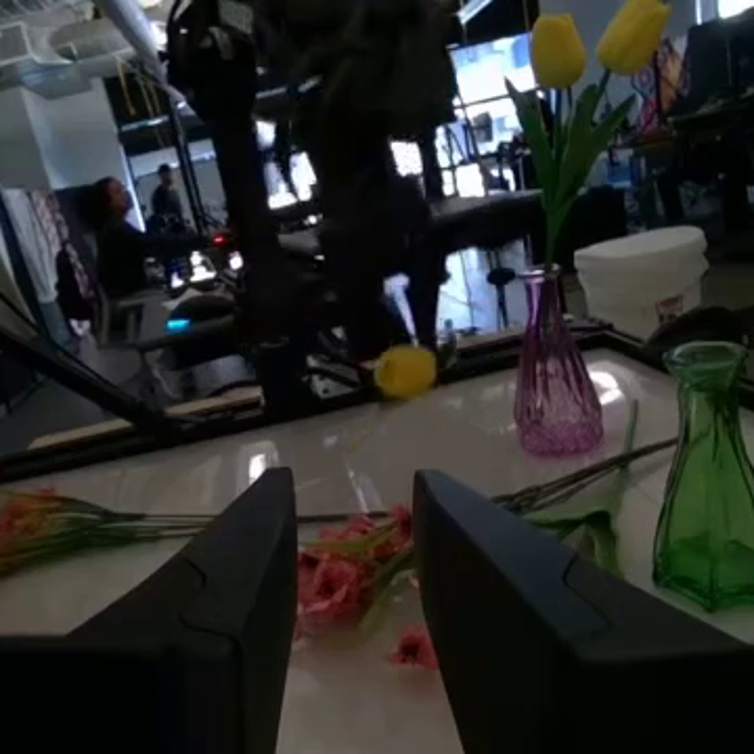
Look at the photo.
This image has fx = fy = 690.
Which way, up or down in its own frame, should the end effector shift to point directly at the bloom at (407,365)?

For pointing at the bloom at (407,365), the required vertical shift in gripper coordinates is down.

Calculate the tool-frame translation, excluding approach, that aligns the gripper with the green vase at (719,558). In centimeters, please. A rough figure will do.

Aligning the claw with the green vase at (719,558) in the gripper's frame takes 21 centimeters to the right and 15 centimeters down.

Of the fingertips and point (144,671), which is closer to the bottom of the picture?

Point (144,671) is closer to the bottom edge than the fingertips.

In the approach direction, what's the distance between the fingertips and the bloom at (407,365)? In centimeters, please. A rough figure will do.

35 centimeters forward.

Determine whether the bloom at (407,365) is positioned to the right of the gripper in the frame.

yes

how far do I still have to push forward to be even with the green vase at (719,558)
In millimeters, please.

It's 193 millimeters.

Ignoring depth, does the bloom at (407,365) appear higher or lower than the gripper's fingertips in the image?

In the image, the bloom at (407,365) appears higher than the gripper's fingertips.

